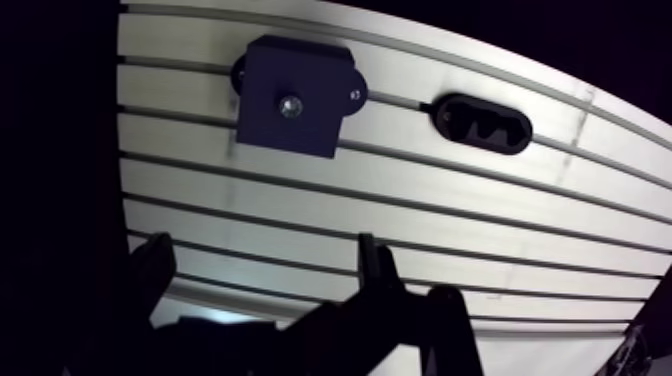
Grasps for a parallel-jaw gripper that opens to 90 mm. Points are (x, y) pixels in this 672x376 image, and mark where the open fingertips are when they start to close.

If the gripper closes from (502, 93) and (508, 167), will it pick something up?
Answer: Yes

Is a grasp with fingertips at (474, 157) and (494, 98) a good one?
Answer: Yes

